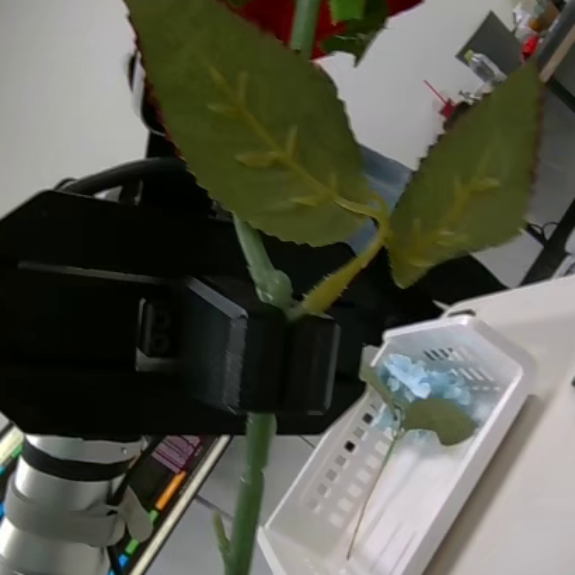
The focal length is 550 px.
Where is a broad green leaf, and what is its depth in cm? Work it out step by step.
Location: (269, 136)
Opposite edges: (139, 45), (369, 206)
Apparent size = sqrt((369 - 139)^2 + (206 - 45)^2) = 281 px
True size ≈ 5.0 cm
Depth = focal length * true size / apparent size = 550 * 5.0 / 281 = 9.8 cm
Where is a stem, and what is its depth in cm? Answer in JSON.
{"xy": [260, 432], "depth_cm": 12.0}
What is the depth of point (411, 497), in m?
0.71
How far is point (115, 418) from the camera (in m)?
0.15
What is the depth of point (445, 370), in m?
0.75
